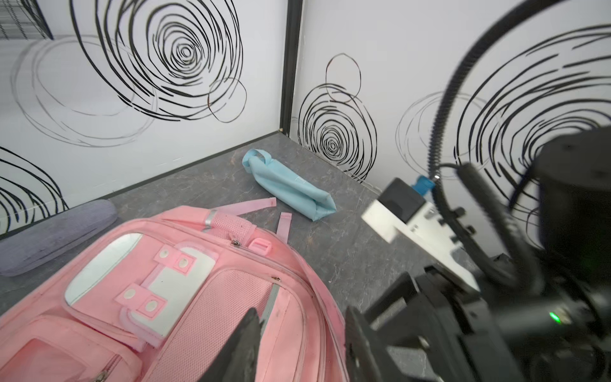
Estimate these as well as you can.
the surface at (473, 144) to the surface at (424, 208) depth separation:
282 millimeters
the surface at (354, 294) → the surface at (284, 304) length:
172 millimeters
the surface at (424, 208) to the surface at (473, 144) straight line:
401 millimeters
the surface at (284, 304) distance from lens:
265 millimeters
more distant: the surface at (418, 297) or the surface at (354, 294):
The surface at (354, 294)
